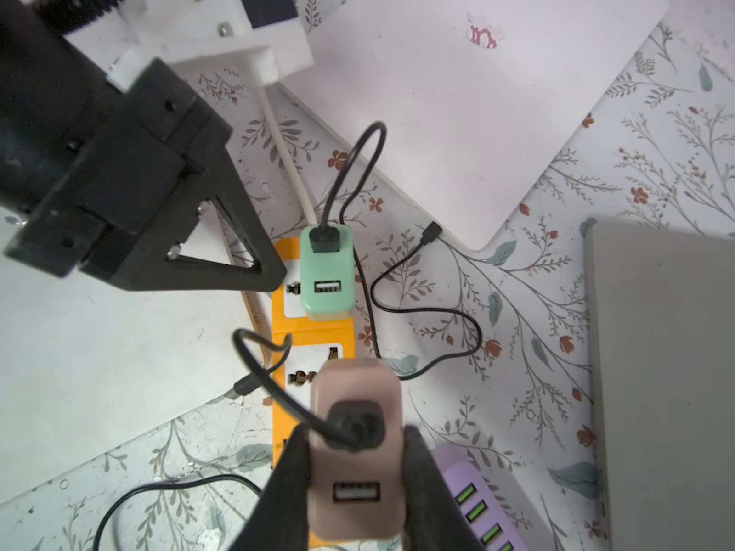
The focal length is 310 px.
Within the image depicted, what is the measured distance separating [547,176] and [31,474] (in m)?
0.393

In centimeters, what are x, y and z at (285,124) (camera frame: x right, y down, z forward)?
(-6.7, -11.5, 24.6)

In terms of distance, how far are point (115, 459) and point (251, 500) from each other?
0.088 metres

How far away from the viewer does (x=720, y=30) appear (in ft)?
0.982

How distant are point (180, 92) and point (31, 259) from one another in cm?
6.0

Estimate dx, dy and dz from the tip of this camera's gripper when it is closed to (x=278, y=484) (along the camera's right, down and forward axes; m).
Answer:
(-0.016, -0.009, -0.032)

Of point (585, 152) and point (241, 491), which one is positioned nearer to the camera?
point (241, 491)

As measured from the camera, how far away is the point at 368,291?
22.2cm

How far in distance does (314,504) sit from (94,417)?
18.8cm

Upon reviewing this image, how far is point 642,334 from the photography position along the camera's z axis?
21.6cm

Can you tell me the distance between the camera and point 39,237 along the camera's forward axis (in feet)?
0.252

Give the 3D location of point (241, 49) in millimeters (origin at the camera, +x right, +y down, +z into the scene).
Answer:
(-55, -91, 130)

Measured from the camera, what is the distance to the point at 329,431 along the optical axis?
7.3 centimetres

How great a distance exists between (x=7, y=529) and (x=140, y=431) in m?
0.092

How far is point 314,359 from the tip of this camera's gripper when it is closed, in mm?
88

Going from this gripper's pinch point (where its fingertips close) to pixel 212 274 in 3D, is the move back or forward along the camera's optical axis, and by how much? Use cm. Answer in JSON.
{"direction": "forward", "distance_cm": 4.3}

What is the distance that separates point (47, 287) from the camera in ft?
0.630

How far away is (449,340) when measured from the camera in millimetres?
220

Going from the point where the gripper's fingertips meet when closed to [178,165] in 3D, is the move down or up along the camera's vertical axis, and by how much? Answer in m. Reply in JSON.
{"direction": "up", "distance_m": 0.082}

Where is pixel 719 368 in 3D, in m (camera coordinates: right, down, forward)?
(0.234, 0.057, 0.215)

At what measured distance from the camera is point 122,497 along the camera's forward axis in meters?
0.181

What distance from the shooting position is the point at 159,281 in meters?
0.118

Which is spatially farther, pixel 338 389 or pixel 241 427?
pixel 241 427

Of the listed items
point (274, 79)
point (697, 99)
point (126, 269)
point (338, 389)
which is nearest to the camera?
point (338, 389)

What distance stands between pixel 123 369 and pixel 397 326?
0.578 ft

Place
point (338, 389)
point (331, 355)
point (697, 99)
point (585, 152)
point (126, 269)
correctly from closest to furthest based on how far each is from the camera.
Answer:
1. point (338, 389)
2. point (126, 269)
3. point (331, 355)
4. point (585, 152)
5. point (697, 99)

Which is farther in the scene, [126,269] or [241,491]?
[241,491]
